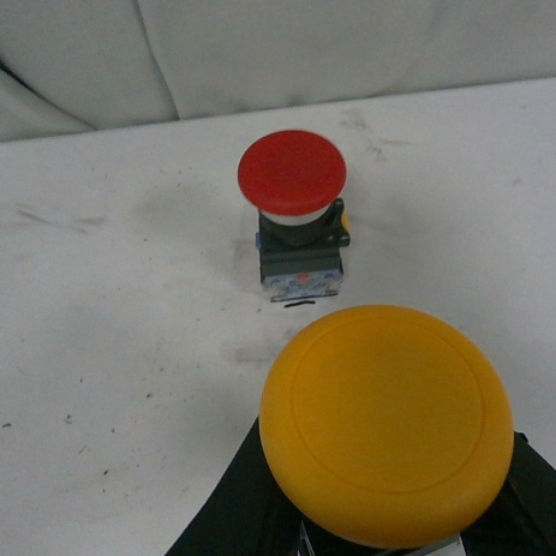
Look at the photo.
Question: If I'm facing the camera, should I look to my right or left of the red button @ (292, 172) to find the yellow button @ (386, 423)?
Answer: Left

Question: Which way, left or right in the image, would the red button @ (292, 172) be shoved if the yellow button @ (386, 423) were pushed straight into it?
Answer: Left

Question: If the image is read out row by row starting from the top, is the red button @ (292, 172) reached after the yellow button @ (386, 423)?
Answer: No

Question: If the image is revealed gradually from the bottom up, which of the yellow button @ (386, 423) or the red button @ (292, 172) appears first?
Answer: The yellow button

